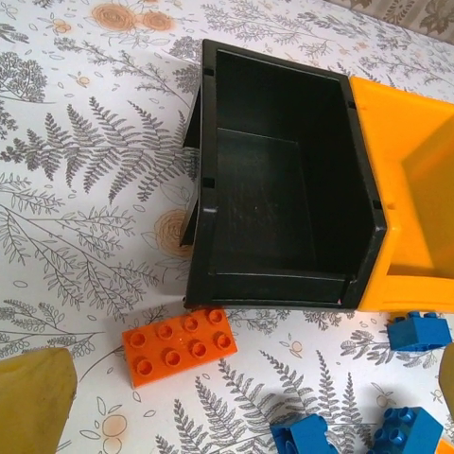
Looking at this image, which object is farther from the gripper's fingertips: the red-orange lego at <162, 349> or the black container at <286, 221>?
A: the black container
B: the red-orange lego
A
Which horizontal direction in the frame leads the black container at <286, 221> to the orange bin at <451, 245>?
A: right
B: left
A
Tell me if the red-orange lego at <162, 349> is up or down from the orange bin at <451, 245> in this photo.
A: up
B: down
B
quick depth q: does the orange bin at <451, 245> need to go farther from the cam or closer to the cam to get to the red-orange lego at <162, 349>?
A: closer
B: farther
A
